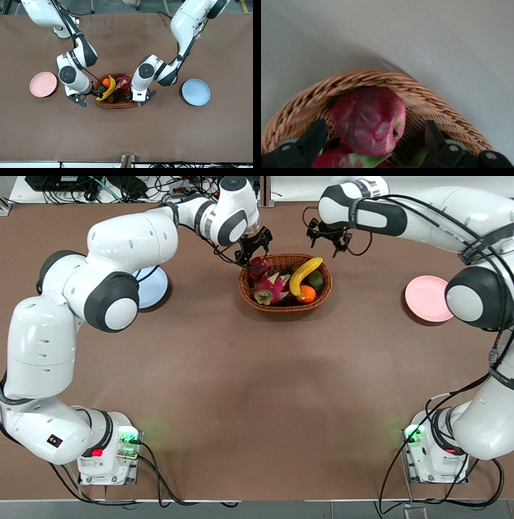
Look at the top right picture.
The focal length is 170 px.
In the plane normal to the approach direction, the tool must move to align with the apple near x=369, y=121 by 0.5 cm left and 1.2 cm up.
